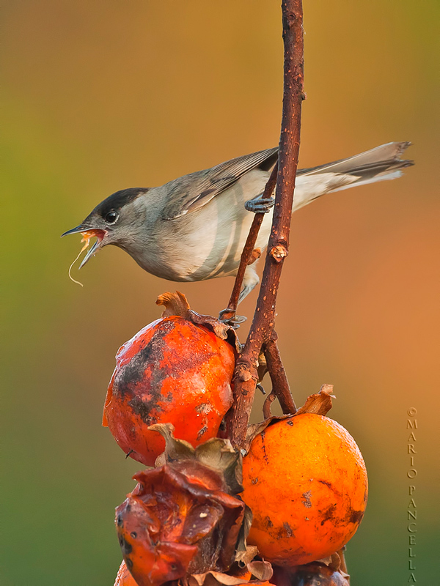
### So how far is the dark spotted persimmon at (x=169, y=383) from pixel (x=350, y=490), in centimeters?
8.5 cm

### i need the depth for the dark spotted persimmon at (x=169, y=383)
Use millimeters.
328 mm

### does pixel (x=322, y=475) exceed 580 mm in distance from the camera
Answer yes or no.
No

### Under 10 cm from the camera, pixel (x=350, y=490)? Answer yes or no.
No

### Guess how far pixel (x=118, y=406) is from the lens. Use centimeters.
33.4 cm

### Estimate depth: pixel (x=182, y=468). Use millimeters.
310 mm

